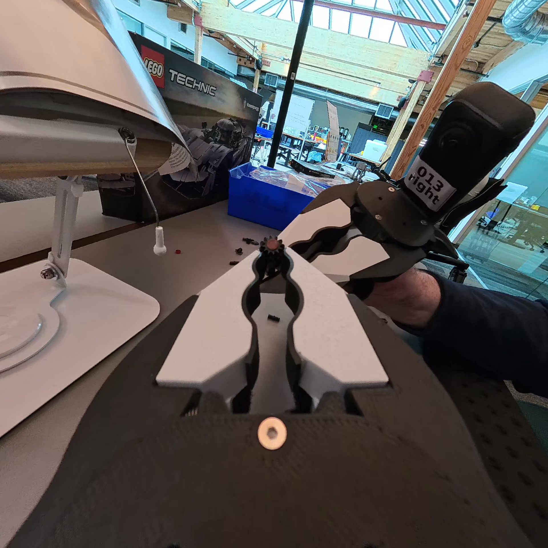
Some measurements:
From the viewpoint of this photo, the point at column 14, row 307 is 21 centimetres away.
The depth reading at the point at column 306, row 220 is 17 centimetres.
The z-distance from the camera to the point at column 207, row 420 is 5 centimetres.
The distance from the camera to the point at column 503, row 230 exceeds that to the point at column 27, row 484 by 351 centimetres.
